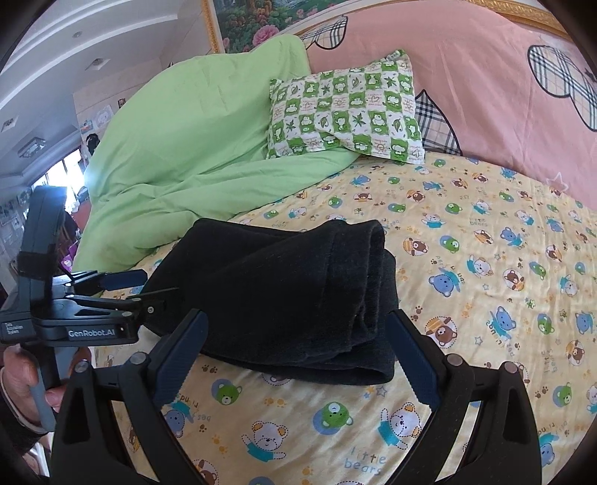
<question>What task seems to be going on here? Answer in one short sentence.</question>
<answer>Someone seems to be folding or moving a black cloth on a bed with hand-held grippers.</answer>
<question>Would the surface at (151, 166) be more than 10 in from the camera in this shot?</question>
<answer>yes</answer>
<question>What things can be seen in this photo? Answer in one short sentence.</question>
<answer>A folded black cloth, a patterned yellow sheet, a green and white pillow, green and pink bedding, and gripper parts are in view.</answer>
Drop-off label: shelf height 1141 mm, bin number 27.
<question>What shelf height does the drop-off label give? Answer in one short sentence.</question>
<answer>The label gives a shelf height of 1141 mm.</answer>
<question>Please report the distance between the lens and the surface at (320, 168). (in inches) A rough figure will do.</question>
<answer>18 in</answer>
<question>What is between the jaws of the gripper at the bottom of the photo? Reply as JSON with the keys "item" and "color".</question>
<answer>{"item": "folded cloth", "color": "black"}</answer>
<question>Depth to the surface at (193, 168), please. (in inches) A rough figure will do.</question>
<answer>21 in</answer>
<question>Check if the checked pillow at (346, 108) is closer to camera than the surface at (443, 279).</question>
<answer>no</answer>
